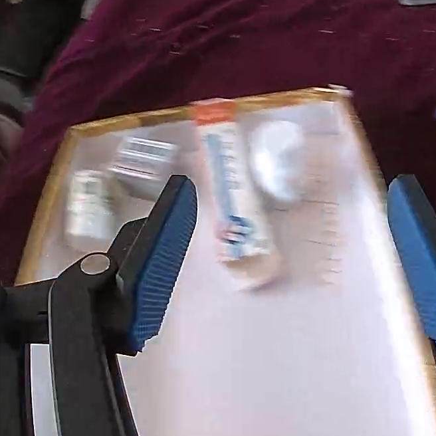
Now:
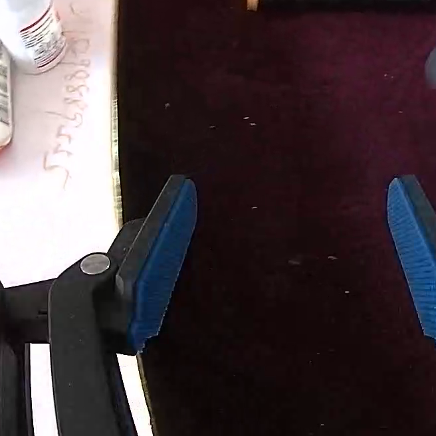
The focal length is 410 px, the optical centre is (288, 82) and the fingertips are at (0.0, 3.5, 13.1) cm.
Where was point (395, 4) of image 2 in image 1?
out of view
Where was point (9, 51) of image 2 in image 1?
[272, 195]
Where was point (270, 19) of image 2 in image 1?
out of view
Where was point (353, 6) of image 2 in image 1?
out of view
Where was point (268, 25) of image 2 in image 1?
out of view
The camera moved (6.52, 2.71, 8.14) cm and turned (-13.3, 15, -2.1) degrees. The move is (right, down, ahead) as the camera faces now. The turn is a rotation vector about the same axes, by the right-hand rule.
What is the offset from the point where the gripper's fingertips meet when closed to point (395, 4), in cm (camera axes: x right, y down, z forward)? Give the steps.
In image 1: out of view, so can't triangulate
Depth ≈ 25.2 cm
Right of the camera ≈ 6.8 cm
Down from the camera ≈ -5.0 cm
From the fingertips = (right, down, depth) - fingertips = (6.8, -5.0, 25.2) - (0.0, 3.5, 13.1) = (6.8, -8.5, 12.1) cm
Between the fingers? no
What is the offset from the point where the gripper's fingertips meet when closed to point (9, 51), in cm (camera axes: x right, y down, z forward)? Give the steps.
In image 1: (272, 195)
Lens distortion: too large to triangulate
Depth ≈ 17.8 cm
Right of the camera ≈ -14.6 cm
Down from the camera ≈ -1.6 cm
From the fingertips = (right, down, depth) - fingertips = (-14.6, -1.6, 17.8) - (0.0, 3.5, 13.1) = (-14.6, -5.1, 4.7) cm
Between the fingers? no
